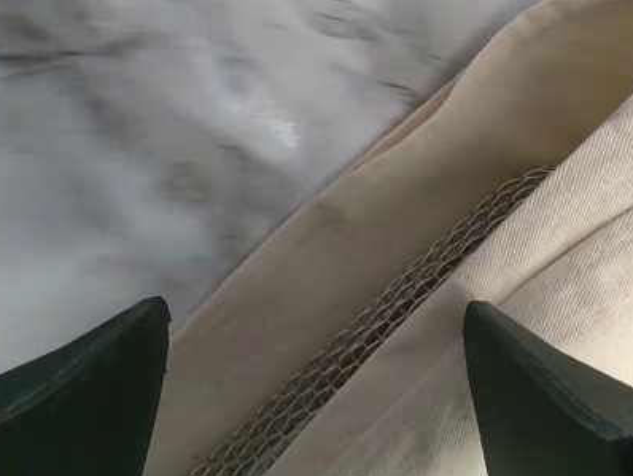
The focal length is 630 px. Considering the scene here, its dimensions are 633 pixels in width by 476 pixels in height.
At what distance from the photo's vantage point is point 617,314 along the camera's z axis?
0.145 m

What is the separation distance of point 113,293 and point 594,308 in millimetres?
125

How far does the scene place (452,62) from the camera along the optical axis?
19.2cm

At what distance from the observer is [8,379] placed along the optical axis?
0.320 ft

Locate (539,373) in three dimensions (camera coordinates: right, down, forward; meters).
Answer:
(0.035, 0.021, 0.097)

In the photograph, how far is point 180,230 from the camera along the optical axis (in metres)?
0.177

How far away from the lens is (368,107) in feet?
0.610

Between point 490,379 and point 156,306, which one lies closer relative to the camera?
point 490,379

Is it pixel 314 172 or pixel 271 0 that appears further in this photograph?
pixel 314 172

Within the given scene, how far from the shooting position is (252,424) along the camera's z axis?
18.1cm

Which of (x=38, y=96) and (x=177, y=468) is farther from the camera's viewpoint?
(x=177, y=468)

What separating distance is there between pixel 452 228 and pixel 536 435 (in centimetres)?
9.8

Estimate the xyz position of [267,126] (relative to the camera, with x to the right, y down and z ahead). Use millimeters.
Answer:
(-13, -31, 176)

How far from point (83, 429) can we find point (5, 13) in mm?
96

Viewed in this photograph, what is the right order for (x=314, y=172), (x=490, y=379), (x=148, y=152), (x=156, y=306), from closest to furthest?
(x=490, y=379), (x=156, y=306), (x=148, y=152), (x=314, y=172)

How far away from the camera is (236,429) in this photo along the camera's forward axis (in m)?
0.183

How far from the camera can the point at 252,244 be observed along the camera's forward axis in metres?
0.187

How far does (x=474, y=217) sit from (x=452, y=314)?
52 mm

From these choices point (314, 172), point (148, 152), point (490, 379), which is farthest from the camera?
point (314, 172)

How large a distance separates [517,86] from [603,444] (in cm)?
12.9

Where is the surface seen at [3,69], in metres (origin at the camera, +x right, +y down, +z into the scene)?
(-0.072, -0.039, 0.146)

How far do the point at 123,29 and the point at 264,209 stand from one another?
0.062 metres

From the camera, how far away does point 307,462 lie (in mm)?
137
